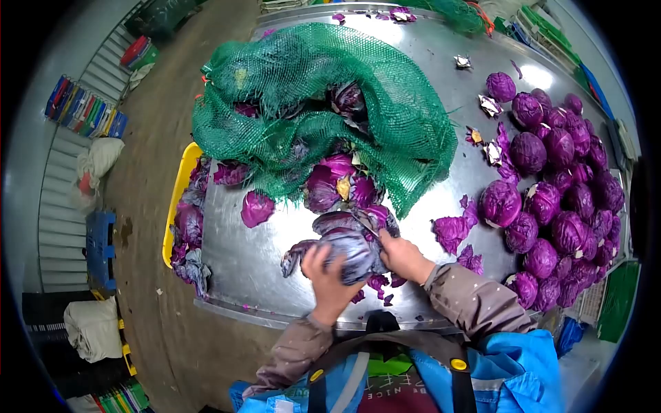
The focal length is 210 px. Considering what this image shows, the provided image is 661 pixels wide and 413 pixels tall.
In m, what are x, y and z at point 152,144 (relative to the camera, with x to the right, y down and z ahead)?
(-1.699, -0.664, 1.495)

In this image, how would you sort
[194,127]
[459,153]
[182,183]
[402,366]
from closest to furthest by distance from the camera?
[402,366] < [194,127] < [459,153] < [182,183]

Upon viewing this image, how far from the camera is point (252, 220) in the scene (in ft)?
1.513

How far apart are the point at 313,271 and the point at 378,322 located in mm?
177

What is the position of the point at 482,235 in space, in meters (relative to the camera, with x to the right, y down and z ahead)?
(0.376, 0.058, 0.395)

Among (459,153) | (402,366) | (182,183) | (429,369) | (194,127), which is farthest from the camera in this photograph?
(182,183)

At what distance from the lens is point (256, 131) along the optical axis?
1.197 ft

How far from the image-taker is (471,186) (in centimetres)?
42.0

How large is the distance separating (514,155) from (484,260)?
0.957 ft

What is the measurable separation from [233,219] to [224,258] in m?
0.107

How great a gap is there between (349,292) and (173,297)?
1.764 metres

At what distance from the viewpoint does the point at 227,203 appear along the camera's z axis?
19.91 inches

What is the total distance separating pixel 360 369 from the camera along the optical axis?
18.5cm

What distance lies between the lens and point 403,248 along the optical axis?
0.365 meters

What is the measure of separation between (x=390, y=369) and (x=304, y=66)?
548 millimetres

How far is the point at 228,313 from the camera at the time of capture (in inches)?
16.99

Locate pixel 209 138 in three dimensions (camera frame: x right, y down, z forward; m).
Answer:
(-0.227, -0.145, 0.358)

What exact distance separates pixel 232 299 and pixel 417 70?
656 millimetres

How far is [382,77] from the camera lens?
0.313 meters

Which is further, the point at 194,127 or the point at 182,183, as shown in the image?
the point at 182,183

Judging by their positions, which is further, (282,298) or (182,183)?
(182,183)

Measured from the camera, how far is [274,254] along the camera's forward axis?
474 mm
